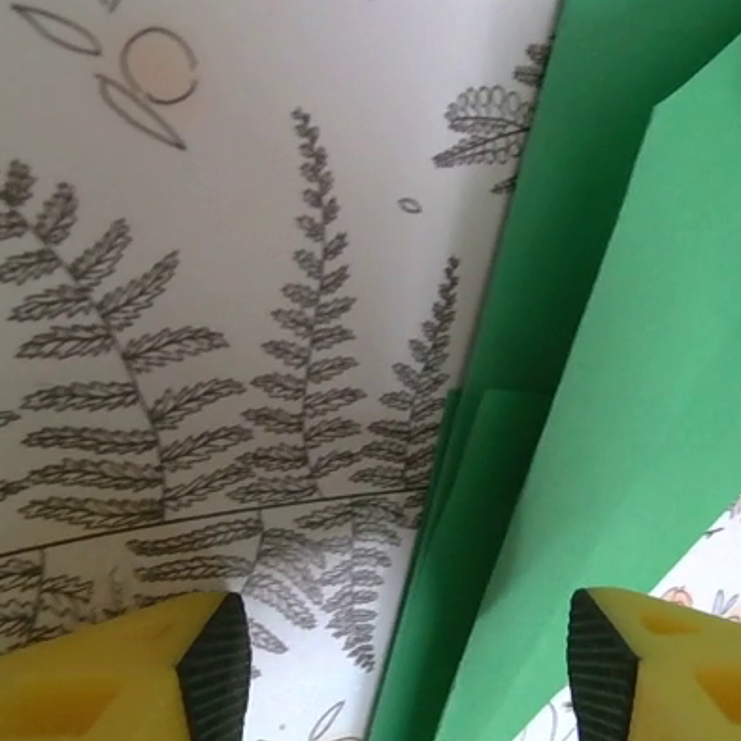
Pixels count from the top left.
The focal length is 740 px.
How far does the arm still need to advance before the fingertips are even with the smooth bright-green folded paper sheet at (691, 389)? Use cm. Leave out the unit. 4
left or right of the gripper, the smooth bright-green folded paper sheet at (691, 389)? right
